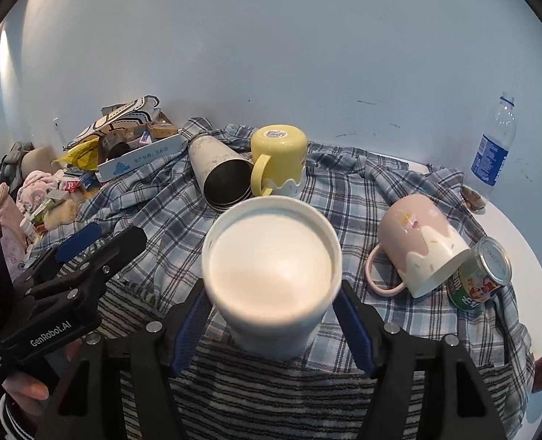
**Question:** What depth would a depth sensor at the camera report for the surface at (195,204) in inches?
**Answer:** 13.7

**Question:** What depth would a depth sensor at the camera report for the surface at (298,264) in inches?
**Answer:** 3.9

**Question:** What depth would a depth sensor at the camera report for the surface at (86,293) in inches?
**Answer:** 3.0

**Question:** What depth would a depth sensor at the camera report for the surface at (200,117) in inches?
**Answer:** 19.6

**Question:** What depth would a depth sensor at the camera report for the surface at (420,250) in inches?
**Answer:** 7.0

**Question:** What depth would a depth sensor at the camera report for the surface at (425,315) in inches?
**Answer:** 7.5

